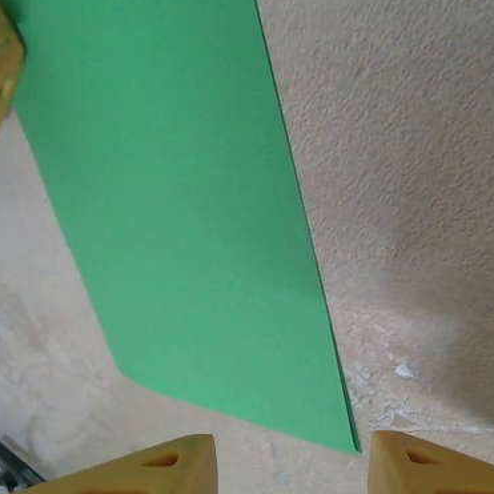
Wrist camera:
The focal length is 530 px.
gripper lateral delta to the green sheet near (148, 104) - left: 3.2 centimetres
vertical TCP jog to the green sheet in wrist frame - up: 5.3 centimetres
